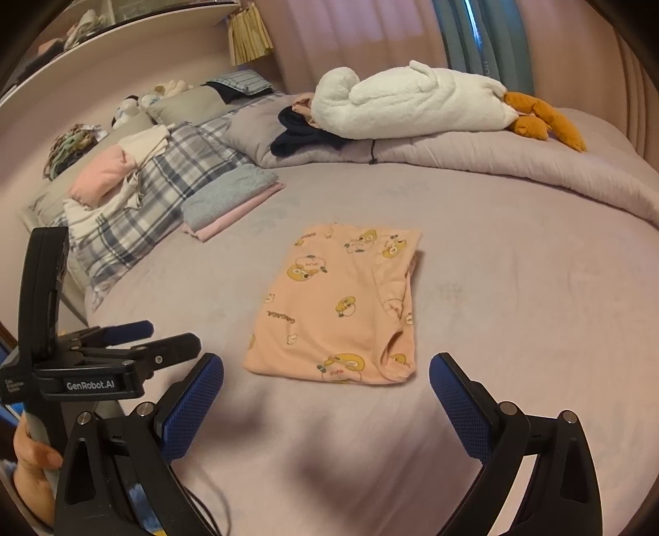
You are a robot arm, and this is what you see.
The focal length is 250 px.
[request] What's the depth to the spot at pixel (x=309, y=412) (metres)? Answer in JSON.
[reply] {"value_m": 0.208}
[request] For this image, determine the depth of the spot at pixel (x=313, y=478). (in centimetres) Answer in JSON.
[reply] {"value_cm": 16.1}
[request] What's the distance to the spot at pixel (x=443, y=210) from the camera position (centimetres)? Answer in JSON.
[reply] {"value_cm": 37.3}
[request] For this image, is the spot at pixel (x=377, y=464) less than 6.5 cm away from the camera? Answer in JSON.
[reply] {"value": false}
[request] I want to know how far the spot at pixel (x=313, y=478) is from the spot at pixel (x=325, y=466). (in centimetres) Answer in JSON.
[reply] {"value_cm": 1.5}
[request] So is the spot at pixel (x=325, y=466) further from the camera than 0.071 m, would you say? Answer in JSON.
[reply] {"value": true}
